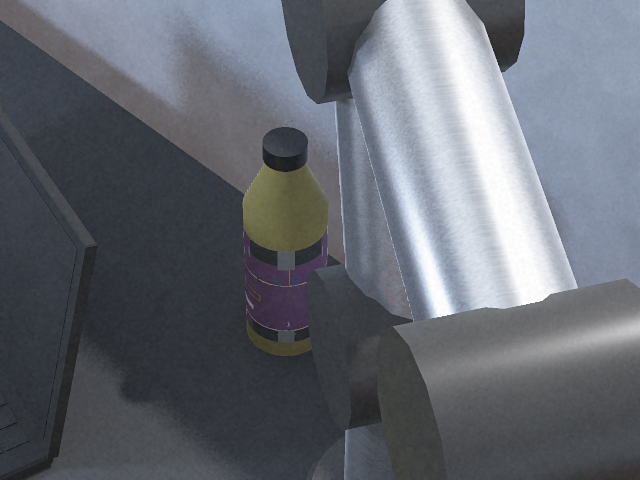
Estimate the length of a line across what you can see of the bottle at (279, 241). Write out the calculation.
Actual span ≈ 5.7 cm
Opposite edges: (244, 241), (327, 241)
Apparent span = 327 - 244 = 83 px
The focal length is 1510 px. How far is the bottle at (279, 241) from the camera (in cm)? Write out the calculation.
Distance = focal length × actual span / apparent span = 1510 × 5.7 / 83 = 103.7 cm
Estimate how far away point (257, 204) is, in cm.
100.7
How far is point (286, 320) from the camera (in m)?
1.067
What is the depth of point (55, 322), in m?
0.962
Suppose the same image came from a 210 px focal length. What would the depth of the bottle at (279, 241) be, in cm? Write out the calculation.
Distance = focal length × actual span / apparent span = 210 × 5.7 / 83 = 14.4 cm
